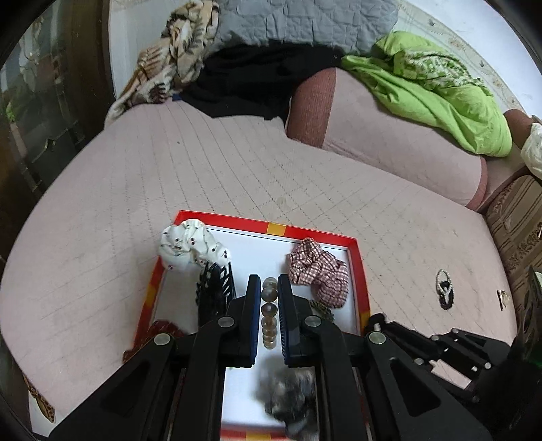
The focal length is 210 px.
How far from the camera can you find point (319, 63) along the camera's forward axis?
43.4 centimetres

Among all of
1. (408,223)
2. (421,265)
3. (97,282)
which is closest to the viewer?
(97,282)

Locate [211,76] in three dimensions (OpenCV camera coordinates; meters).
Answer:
(-0.167, -0.433, 0.469)

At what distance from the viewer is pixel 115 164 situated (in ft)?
1.15

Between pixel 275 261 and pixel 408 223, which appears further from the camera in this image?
pixel 408 223

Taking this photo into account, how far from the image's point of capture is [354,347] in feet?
0.20

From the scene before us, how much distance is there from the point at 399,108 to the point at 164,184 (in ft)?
1.86

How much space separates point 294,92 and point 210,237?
0.48m

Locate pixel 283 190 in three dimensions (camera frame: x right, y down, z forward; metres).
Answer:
(0.025, -0.066, 0.373)

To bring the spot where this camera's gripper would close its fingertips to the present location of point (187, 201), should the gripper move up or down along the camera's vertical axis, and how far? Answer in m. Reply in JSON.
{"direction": "up", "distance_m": 0.078}

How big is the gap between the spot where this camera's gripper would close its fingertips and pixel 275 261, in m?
0.15

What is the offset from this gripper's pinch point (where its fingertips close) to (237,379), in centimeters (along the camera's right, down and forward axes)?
(-3.4, 12.7, 4.7)

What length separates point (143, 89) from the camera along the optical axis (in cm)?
44.8

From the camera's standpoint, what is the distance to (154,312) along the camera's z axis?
0.668 ft

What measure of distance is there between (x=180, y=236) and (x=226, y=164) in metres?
0.23

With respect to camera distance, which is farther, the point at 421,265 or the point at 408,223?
the point at 408,223

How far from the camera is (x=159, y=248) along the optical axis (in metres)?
0.21

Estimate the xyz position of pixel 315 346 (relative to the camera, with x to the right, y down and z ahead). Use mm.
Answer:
(17, 43, 66)

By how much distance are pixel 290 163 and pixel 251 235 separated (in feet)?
0.70

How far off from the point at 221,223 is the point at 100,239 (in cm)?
20.4

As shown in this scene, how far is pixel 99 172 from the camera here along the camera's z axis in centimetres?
33.0

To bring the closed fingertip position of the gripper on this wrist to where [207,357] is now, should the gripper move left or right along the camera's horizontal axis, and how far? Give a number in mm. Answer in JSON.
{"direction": "left", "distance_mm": 19}

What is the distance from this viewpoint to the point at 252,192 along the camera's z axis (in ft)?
1.17

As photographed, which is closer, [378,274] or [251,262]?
[251,262]

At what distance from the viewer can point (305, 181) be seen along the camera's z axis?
40.1 cm

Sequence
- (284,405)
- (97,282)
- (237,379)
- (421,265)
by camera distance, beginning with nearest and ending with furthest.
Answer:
(284,405) → (237,379) → (97,282) → (421,265)

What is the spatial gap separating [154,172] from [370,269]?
1.386 feet
